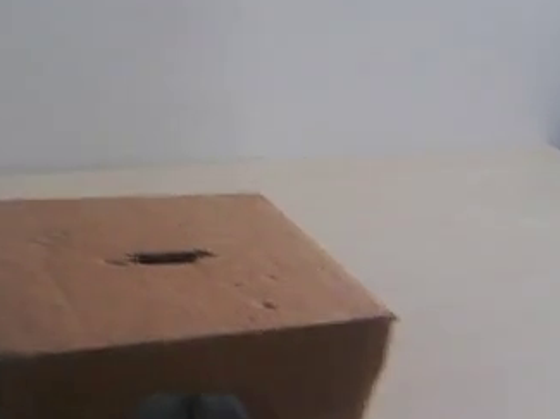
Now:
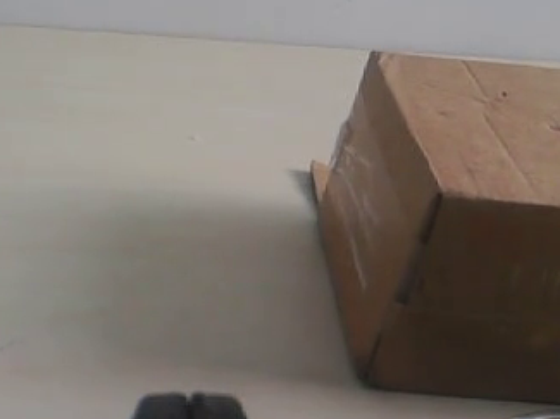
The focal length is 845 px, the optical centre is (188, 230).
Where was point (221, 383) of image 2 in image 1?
out of view
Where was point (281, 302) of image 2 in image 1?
out of view
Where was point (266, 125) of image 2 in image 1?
out of view
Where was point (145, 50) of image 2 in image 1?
out of view
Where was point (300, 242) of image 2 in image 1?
out of view
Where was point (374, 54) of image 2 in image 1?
out of view
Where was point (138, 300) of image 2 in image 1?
out of view
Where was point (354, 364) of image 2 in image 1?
out of view
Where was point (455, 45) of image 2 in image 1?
[47, 163]
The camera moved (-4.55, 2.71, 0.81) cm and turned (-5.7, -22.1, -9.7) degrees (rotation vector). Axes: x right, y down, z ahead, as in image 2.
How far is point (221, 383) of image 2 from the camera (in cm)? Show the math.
Same point in image 1: out of view, so can't triangulate
Depth ≈ 37.1 cm
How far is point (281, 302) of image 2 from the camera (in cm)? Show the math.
Same point in image 1: out of view, so can't triangulate
Depth ≈ 42.2 cm
